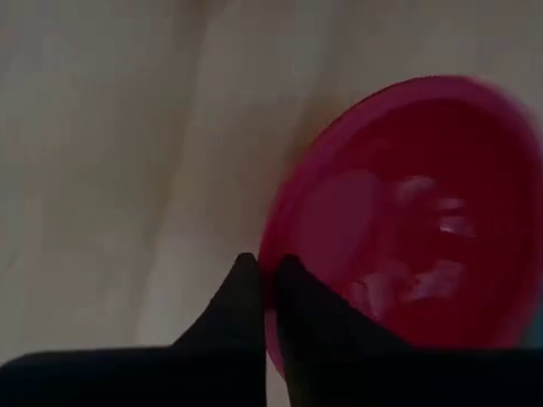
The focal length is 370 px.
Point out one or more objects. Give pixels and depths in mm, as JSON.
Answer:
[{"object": "pink bowl", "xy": [411, 215], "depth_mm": 149}]

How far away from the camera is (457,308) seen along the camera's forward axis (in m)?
0.153

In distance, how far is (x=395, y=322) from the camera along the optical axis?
150 millimetres

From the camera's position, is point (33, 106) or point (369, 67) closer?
point (33, 106)

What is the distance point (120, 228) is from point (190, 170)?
3.7 centimetres

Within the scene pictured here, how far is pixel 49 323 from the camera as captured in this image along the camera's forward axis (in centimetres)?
14.5

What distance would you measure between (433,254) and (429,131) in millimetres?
51

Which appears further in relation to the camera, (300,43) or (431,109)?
(300,43)

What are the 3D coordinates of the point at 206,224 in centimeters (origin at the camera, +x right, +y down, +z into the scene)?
(-2.8, 0.9, 15.6)

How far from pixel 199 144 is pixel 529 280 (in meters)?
0.143

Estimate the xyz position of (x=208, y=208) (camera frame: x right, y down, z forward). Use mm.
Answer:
(-27, 2, 155)

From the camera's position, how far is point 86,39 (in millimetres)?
125

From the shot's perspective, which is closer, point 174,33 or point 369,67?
point 174,33

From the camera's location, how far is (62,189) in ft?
0.441

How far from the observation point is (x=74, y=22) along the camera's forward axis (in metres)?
0.123

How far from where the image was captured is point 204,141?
0.482 feet

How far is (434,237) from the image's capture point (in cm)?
15.2

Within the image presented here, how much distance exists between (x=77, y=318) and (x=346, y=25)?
166 mm
